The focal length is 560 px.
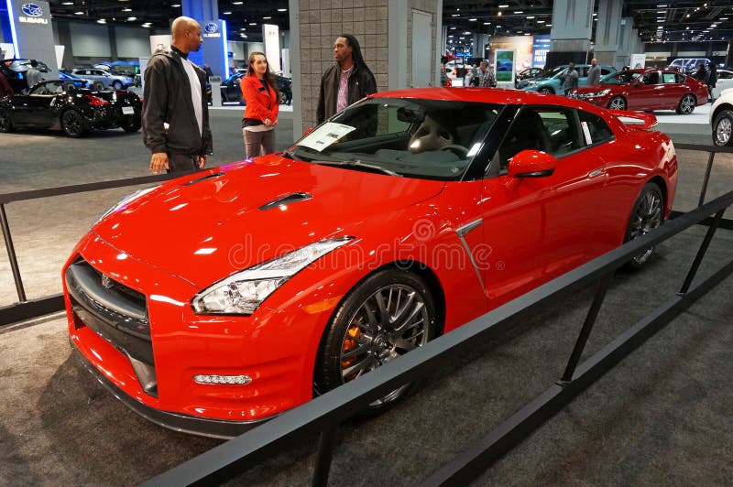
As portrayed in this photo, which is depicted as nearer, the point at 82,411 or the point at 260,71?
the point at 82,411

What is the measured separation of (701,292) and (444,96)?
6.88 ft

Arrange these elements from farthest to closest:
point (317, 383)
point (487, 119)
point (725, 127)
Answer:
point (725, 127) → point (487, 119) → point (317, 383)

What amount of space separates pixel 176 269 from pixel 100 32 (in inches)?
2087

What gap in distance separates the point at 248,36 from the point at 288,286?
206ft

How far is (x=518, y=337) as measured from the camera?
308 centimetres

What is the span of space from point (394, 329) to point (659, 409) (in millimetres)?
1250

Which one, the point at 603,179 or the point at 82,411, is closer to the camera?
the point at 82,411

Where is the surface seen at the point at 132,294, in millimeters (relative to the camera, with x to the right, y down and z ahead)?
(-861, 187, 2051)

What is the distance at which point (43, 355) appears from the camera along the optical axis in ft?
9.46

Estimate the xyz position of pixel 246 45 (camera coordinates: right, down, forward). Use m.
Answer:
(-11.98, -19.72, 55.44)

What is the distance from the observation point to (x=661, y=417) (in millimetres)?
2404

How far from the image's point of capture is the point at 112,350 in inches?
88.0

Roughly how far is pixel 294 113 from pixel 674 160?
723cm

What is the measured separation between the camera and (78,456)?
2.12 m

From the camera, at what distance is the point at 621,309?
3486 mm

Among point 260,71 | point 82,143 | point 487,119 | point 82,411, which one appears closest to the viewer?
point 82,411

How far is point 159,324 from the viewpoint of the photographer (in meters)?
1.89

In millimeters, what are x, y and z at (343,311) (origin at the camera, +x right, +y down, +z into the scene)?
(-84, 245, 2002)

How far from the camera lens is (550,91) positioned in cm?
1866

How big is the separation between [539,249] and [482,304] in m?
0.52

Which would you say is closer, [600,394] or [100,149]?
[600,394]

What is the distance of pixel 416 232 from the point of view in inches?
88.6
